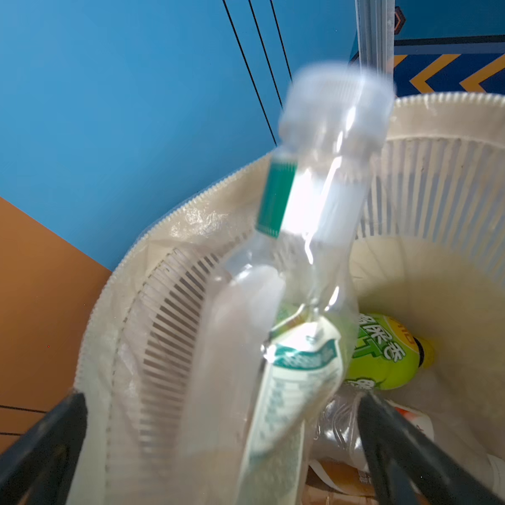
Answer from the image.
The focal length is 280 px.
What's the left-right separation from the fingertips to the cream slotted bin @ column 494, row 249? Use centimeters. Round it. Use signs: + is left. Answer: -15
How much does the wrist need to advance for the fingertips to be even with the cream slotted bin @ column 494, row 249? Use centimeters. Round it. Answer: 8
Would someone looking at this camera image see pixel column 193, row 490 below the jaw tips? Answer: yes
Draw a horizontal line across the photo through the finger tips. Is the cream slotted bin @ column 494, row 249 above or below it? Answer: above
